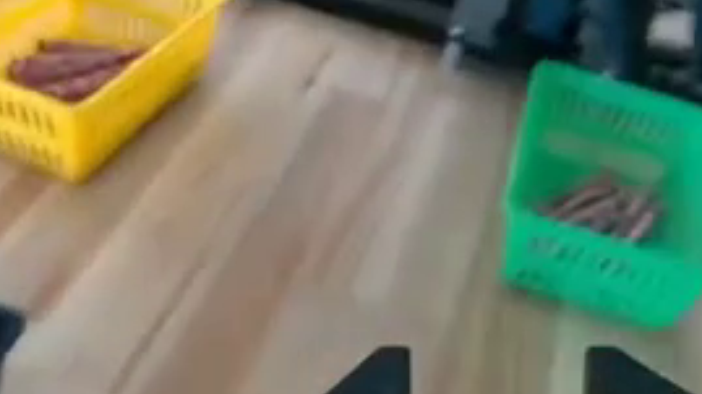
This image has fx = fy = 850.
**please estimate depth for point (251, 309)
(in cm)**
39.7 cm.

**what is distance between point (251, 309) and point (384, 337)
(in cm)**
6.3 cm.

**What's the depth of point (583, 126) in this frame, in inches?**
20.1 in.

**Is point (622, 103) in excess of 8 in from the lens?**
Yes.

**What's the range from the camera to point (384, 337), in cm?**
39.4 cm.

